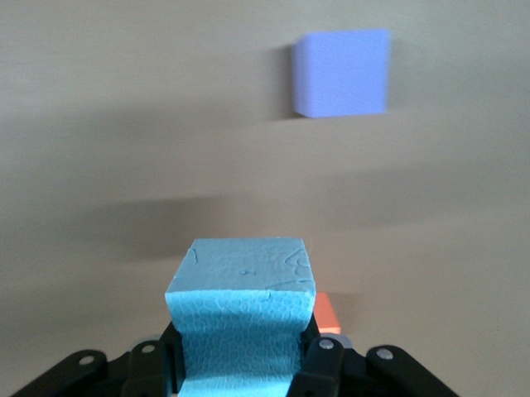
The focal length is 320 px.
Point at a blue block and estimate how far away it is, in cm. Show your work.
Pixel: (339, 66)
Edges: (340, 32), (343, 115)
Size in the image = sqrt((343 - 340)**2 + (115 - 32)**2) = 83 px
True size ~ 5.7 cm
Distance = focal length * true size / size in the image = 320 * 5.7 / 83 = 22.0 cm
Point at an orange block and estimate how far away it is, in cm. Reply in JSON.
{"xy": [326, 318], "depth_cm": 34.1}
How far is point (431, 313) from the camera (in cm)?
40.1
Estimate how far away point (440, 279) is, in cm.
38.4
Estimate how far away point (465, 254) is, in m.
0.373
